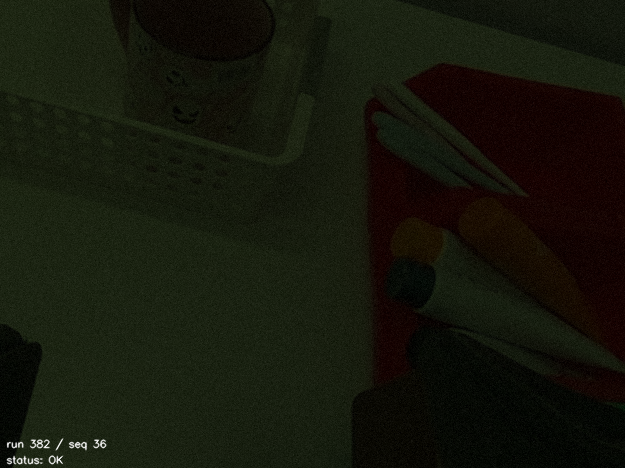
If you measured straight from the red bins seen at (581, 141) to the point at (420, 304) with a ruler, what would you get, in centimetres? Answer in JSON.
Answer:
{"value_cm": 22.8}
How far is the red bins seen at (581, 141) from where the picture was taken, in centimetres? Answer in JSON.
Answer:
{"value_cm": 53.7}
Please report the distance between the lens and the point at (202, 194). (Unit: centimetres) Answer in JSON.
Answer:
{"value_cm": 44.5}
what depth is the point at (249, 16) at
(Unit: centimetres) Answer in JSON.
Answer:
{"value_cm": 41.2}
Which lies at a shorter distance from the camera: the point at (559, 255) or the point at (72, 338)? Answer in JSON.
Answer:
{"value": "point at (72, 338)"}
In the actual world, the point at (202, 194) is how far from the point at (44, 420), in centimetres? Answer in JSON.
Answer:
{"value_cm": 17.3}
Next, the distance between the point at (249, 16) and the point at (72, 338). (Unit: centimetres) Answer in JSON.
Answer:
{"value_cm": 22.3}
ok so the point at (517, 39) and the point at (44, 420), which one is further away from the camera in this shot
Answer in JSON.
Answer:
{"value": "point at (517, 39)"}
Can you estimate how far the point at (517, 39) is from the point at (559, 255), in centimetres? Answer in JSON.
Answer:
{"value_cm": 28.5}
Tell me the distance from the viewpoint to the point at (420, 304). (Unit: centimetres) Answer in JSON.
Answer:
{"value_cm": 39.5}
